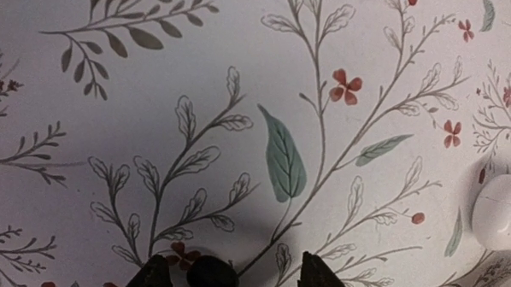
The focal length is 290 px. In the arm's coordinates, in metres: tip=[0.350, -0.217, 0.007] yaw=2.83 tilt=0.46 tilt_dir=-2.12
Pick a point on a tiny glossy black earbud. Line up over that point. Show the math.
Tiny glossy black earbud: at (212, 278)
Where the gripper would land: (234, 265)
Gap right in the image ≈ -0.008 m
Gap up in the image ≈ -0.004 m
Image right, in the arm's axes = (cos(yaw), sin(yaw)) = (cos(2.83), sin(2.83)) = (-0.952, 0.307)
Image up, in the arm's axes = (-sin(yaw), cos(yaw)) = (-0.307, -0.952)
Move = gap right · image right + gap up · image up = -0.008 · (-0.952, 0.307) + (-0.004) · (-0.307, -0.952) = (0.009, 0.001) m
Goal = tip + move = (0.350, -0.217) + (0.009, 0.001) = (0.359, -0.216) m
Length of the move = √(0.009² + 0.001²) = 0.009 m
Already lined up (within 0.02 m)? 0.009 < 0.02, so yes
